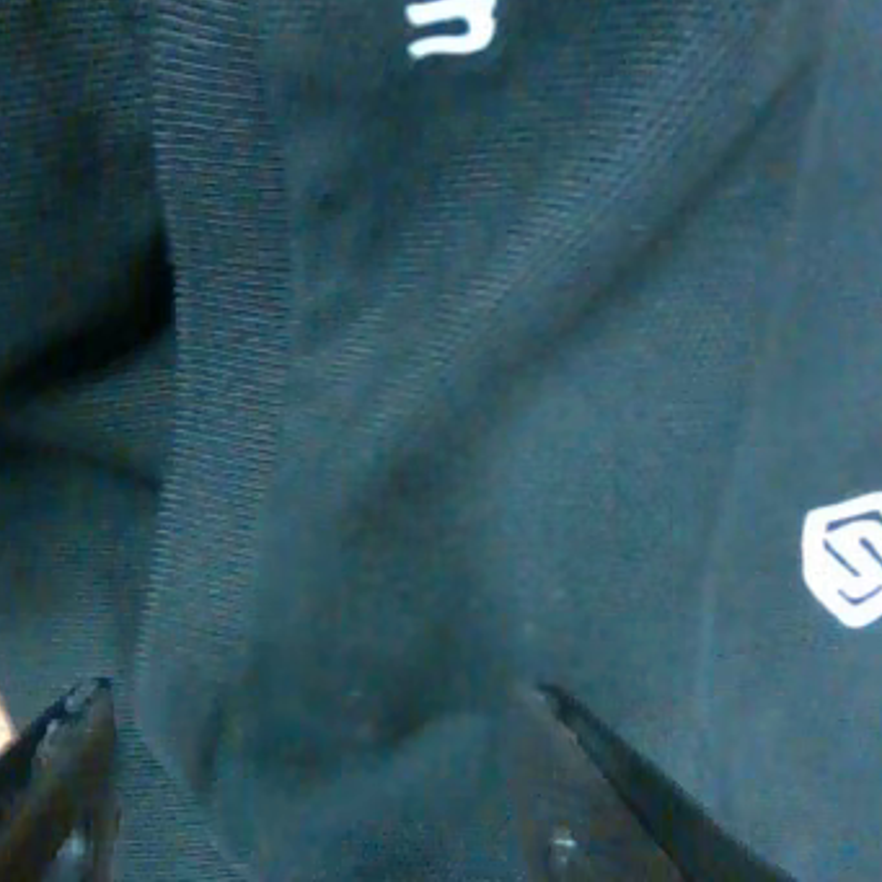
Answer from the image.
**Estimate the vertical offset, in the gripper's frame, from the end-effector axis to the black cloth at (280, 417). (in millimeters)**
Up by 32mm.

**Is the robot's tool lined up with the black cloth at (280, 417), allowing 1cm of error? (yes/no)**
No.

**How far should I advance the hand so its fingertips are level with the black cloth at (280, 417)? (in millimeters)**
13mm.

